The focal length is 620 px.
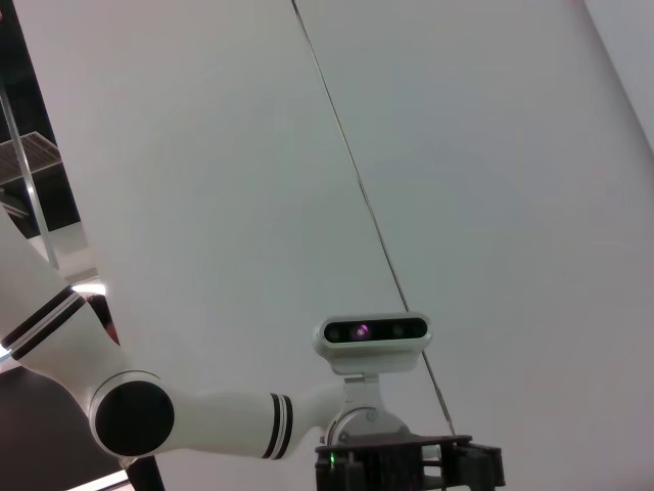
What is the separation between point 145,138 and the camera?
917 mm

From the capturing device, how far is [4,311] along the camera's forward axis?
454mm

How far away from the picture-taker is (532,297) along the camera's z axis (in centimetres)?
85.8

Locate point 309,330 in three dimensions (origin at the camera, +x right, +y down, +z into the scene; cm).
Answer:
(-3.5, 11.8, 86.6)

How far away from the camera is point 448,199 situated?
0.876 m

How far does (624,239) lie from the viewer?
86.0 cm

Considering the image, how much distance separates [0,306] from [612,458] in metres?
0.756

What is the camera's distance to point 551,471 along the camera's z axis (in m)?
0.830

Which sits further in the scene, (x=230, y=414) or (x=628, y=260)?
(x=628, y=260)

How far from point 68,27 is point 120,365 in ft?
2.211

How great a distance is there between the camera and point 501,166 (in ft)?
2.876

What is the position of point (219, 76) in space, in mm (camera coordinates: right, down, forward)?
(-169, -252, 918)

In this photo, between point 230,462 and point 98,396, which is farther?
point 230,462

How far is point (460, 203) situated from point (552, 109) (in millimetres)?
184

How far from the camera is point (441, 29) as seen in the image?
89.8 cm

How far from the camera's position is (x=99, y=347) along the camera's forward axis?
0.479 m

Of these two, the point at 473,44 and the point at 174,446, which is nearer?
the point at 174,446

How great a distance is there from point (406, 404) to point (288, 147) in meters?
0.399

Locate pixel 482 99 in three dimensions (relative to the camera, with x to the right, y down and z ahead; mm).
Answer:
(212, -210, 885)

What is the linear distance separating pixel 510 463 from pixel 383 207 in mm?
386

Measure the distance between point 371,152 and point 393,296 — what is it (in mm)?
208
